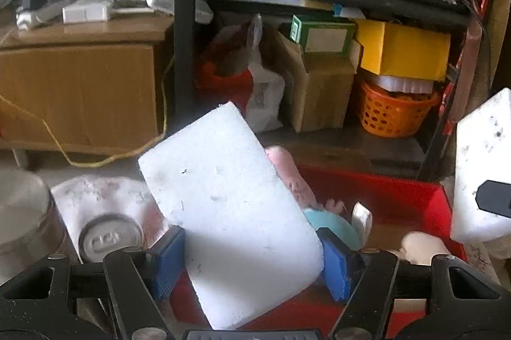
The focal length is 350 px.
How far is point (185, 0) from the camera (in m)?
0.51
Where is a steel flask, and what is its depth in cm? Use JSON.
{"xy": [9, 217], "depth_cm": 14.8}
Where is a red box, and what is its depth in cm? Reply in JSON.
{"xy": [383, 194], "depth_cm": 38.1}
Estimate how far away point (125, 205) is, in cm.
39.0
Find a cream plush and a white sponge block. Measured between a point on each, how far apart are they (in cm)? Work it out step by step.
Cream plush: pixel (422, 245), depth ≈ 29.1 cm
White sponge block: pixel (226, 207), depth ≈ 13.7 cm
Difference in the image plane ≈ 18.2 cm
Depth difference = 29.1 - 13.7 = 15.4 cm
Distance = √(difference in the image plane² + depth difference²) = √(18.2² + 15.4²) = 23.8 cm
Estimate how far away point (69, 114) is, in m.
0.63
